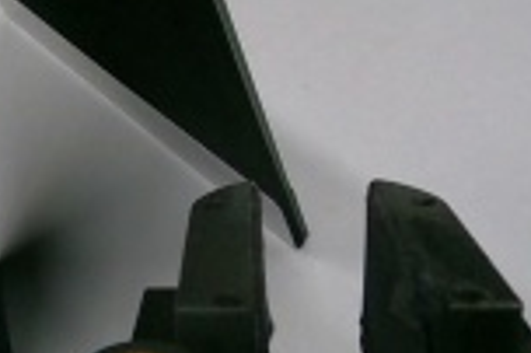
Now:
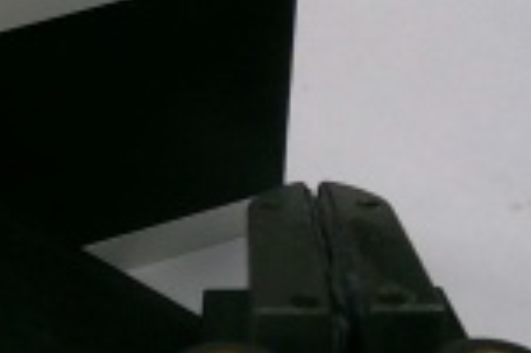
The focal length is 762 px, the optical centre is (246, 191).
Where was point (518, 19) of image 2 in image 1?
out of view
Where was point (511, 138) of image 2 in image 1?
out of view
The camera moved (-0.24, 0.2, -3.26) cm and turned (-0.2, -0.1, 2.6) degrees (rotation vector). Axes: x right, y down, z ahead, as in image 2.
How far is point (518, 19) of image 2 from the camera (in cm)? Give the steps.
In image 1: out of view, so can't triangulate
Depth by eye ≈ 31.3 cm
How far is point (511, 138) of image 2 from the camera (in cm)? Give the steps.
In image 1: out of view, so can't triangulate
Depth by eye ≈ 27.4 cm
